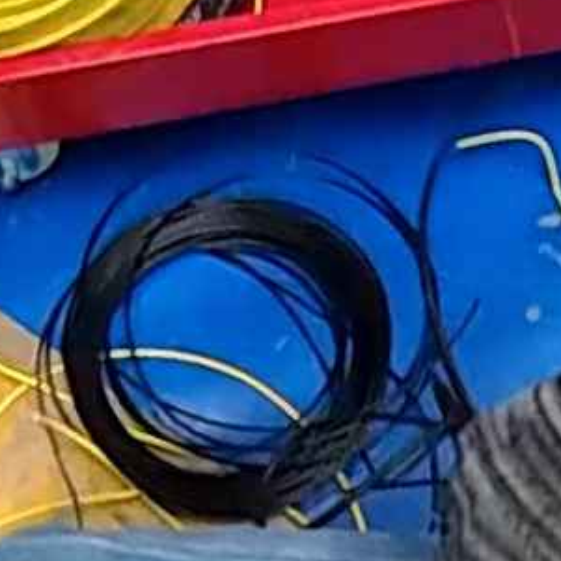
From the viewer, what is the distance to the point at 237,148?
0.85 m

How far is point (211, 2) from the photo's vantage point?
0.74m

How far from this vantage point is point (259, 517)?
77.0 centimetres

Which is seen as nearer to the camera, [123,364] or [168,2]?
[168,2]

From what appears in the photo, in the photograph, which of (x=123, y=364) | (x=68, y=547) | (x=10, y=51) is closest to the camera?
(x=68, y=547)

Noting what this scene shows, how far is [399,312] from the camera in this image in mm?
818

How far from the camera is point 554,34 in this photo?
74.3cm

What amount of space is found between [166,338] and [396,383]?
0.15 metres

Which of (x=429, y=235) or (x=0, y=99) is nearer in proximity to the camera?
(x=0, y=99)

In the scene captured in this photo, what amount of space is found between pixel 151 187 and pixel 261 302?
0.363 ft

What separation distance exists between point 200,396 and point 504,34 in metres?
0.28

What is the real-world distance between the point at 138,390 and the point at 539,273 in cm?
27.0

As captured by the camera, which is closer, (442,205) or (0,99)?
(0,99)

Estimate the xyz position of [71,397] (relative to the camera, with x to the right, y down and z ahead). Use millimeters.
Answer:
(-128, 72, 792)

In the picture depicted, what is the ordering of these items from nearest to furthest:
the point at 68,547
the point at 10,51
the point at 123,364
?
the point at 68,547 → the point at 10,51 → the point at 123,364

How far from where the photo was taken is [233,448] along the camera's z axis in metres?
0.77

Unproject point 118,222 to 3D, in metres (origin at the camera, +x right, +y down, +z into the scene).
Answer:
(-0.108, -0.039, 0.852)

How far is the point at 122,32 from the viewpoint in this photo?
68.5 cm

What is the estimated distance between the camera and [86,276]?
2.687ft

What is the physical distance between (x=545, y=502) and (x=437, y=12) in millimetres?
489

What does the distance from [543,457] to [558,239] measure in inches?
23.80

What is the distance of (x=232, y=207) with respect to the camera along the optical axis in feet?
2.73

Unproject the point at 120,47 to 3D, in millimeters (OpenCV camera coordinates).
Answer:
(-85, -124, 673)
